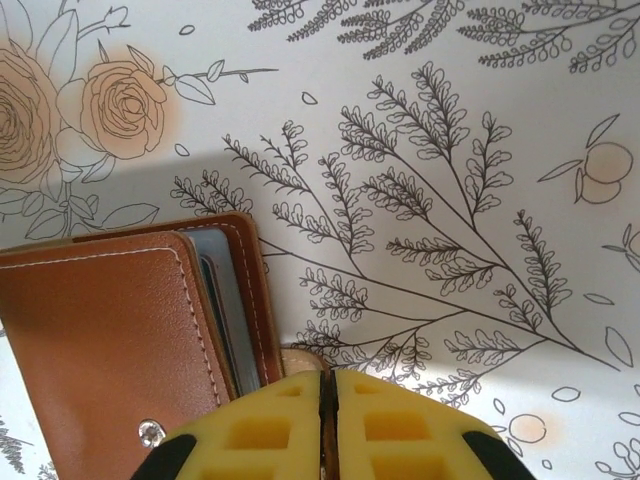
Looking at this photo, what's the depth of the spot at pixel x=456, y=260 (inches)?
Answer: 3.8 inches.
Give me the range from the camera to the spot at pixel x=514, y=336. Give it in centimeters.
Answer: 9.8 centimeters.
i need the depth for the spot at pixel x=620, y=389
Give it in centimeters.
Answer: 9.5 centimeters.
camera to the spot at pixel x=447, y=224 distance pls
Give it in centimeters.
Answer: 9.5 centimeters.
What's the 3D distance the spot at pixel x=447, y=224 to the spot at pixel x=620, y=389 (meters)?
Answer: 0.059 meters.
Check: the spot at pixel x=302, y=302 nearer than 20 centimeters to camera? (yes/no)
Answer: Yes.
